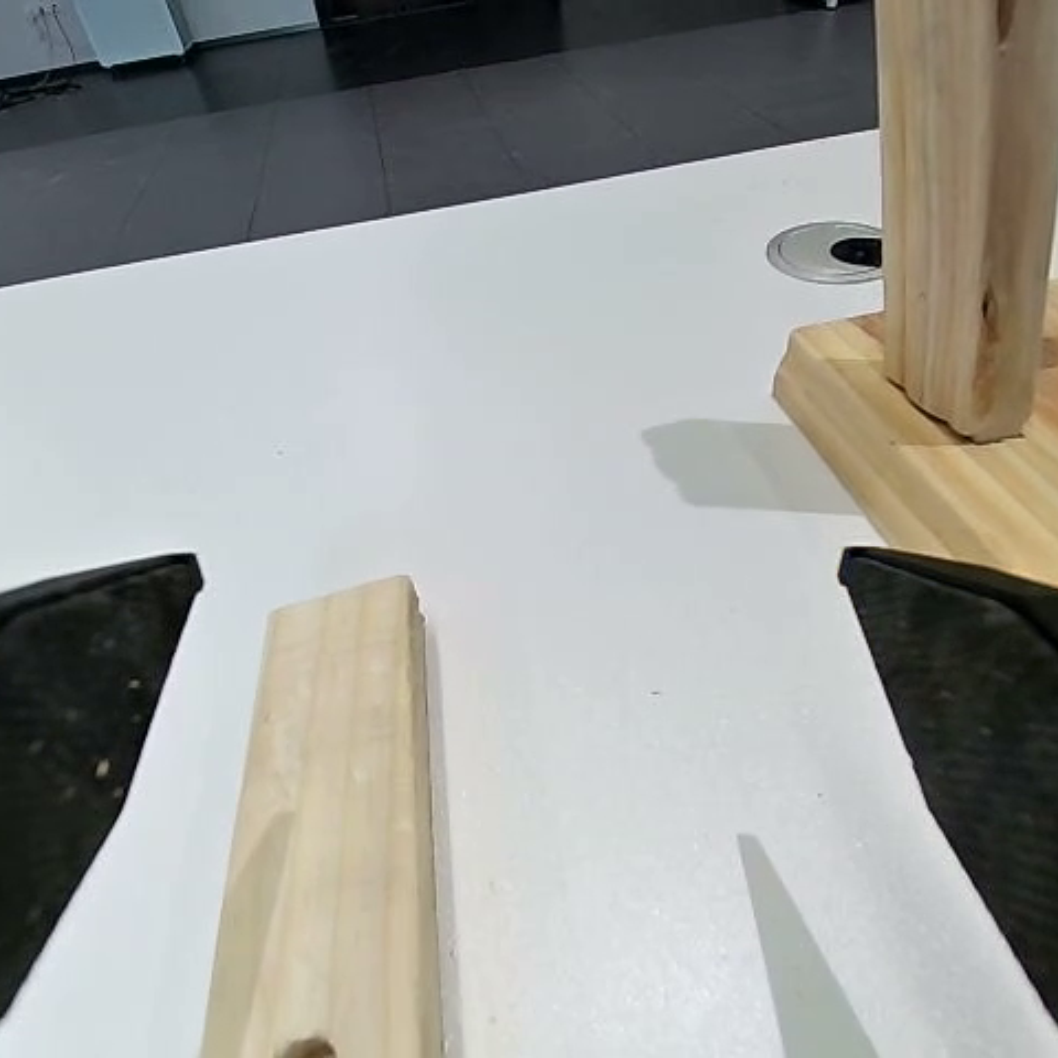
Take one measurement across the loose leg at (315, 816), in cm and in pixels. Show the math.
Physical span ≈ 4.4 cm
Edges: (236, 816), (446, 816)
Apparent span = 446 - 236 = 210 px
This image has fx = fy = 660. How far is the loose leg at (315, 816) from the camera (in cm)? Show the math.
Depth = focal length * physical span / apparent span = 660 * 4.4 / 210 = 13.8 cm
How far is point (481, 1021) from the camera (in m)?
0.126
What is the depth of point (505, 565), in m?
0.207
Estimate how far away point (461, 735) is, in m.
0.167
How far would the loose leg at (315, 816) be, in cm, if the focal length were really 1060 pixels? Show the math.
Depth = focal length * physical span / apparent span = 1060 * 4.4 / 210 = 22.2 cm
